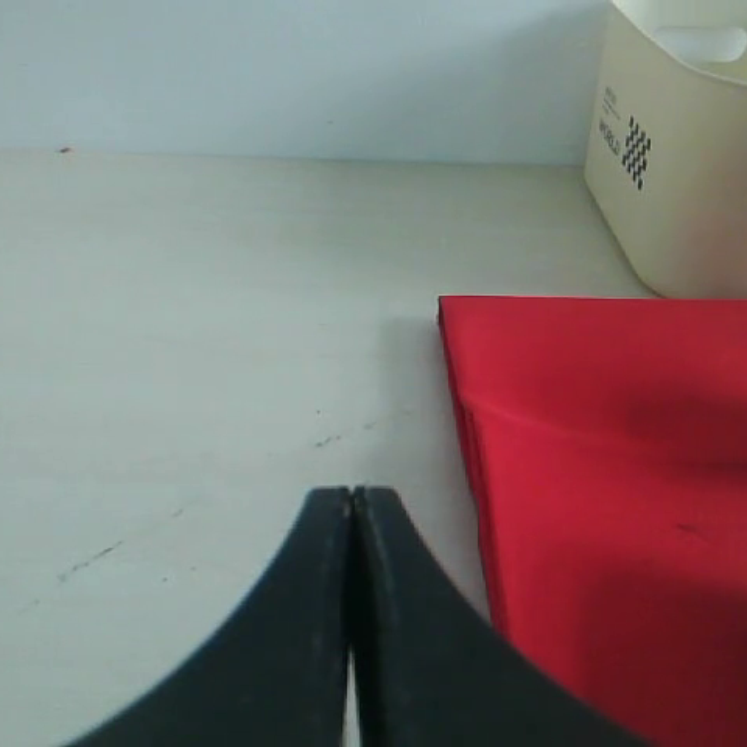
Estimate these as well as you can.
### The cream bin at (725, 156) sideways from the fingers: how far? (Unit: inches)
Right: 8 in

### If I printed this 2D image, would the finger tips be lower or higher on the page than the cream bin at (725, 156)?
Lower

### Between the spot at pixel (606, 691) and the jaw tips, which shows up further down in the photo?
The spot at pixel (606, 691)

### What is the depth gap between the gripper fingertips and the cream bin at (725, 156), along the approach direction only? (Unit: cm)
34 cm

